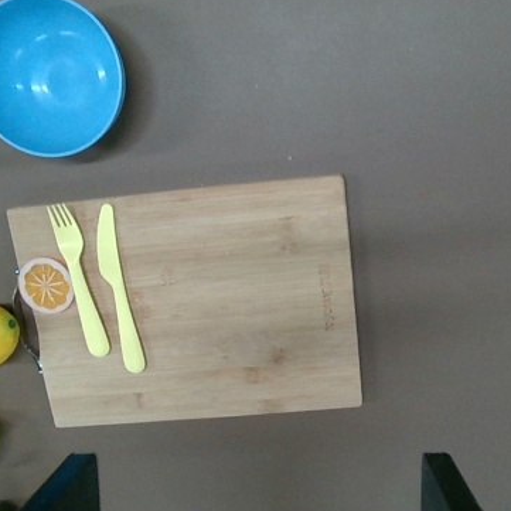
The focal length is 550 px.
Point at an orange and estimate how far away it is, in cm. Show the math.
Location: (44, 280)
Opposite edges: (46, 258), (46, 313)
Size in pixels = 313 - 258 = 55 px
True size ~ 5.7 cm
Distance = focal length * true size / size in pixels = 550 * 5.7 / 55 = 57.0 cm
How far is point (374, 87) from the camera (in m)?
0.51
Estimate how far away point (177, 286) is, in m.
0.55
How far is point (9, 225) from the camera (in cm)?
55.1
